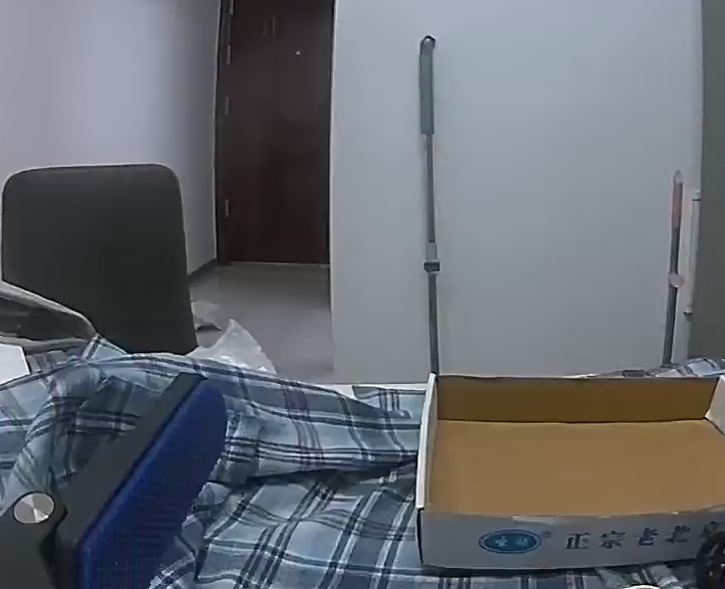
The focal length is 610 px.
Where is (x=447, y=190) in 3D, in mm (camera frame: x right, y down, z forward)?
(205, -253, 1468)

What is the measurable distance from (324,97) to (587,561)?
3.975 m

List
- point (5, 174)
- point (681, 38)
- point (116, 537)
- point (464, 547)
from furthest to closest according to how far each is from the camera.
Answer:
point (5, 174)
point (681, 38)
point (464, 547)
point (116, 537)

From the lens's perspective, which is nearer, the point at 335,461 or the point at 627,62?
the point at 335,461

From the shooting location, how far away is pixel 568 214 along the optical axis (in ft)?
4.754

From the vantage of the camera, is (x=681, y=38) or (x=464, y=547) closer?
(x=464, y=547)

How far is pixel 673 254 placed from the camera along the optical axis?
1155 mm

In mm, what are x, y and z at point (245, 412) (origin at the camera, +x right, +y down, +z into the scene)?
(-78, 77, 390)

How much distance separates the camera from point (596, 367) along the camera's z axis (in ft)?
5.028

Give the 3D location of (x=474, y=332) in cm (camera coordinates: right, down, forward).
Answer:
(28.4, 10.0, 154.3)

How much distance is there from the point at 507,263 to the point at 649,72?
2.014 feet

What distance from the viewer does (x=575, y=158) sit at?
141.5 centimetres

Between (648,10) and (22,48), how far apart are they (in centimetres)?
212.6

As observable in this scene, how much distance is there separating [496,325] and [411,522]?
3.981 ft

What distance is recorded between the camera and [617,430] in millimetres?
444

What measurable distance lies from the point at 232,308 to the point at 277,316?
29.2 cm

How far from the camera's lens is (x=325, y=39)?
12.713 feet

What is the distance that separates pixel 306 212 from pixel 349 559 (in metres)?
3.936

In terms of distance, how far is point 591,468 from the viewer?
0.396m

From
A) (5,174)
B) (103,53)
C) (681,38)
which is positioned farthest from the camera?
(103,53)

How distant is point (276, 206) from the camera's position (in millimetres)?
4207

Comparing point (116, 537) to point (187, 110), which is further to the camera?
point (187, 110)

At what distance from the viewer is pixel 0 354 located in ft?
1.463
